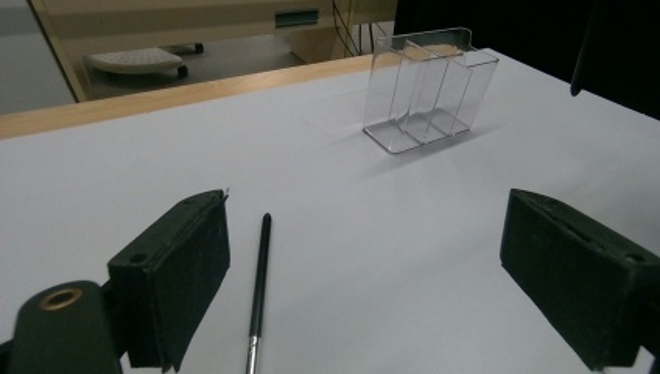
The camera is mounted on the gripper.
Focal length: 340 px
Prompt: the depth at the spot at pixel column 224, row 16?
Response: 133.6 cm

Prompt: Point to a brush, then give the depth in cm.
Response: column 259, row 284, 22.2 cm

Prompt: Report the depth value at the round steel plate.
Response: no round steel plate visible

